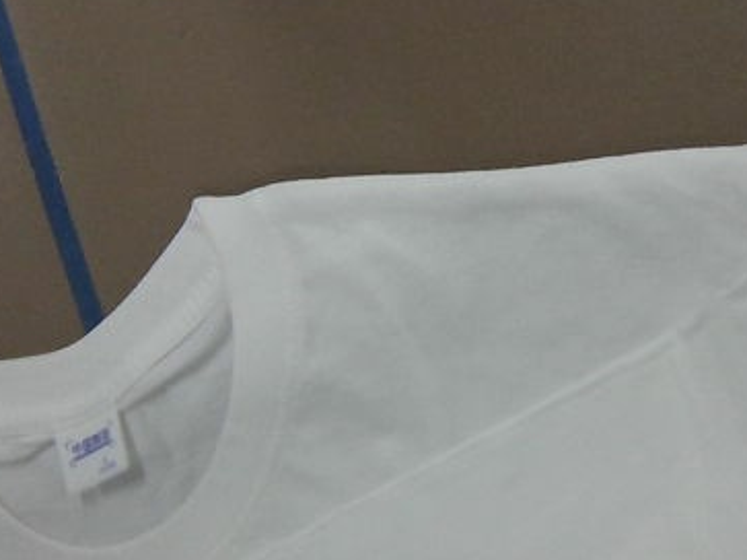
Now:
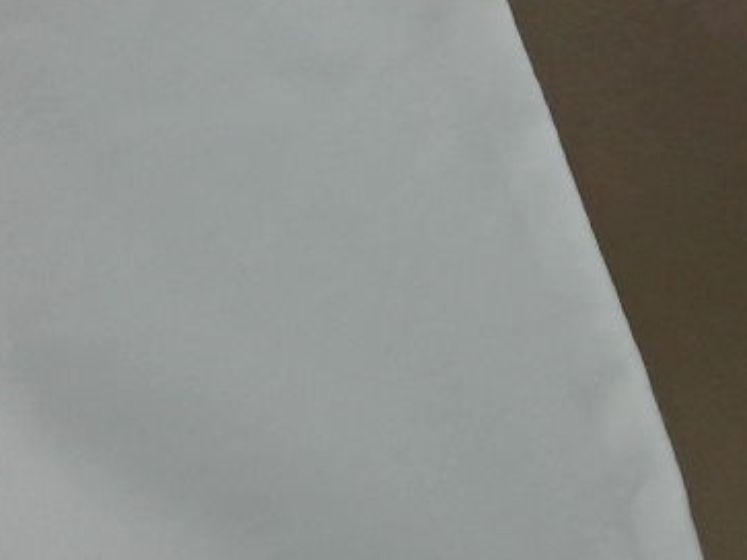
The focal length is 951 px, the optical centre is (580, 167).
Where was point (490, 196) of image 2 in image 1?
out of view
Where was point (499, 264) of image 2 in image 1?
out of view
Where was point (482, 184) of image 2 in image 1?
out of view
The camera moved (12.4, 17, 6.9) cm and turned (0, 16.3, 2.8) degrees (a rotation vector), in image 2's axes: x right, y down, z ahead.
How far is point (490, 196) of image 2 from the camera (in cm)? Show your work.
Same point in image 1: out of view, so can't triangulate
Depth ~ 22.3 cm
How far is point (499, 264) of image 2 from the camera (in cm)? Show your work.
Same point in image 1: out of view, so can't triangulate
Depth ~ 22.1 cm
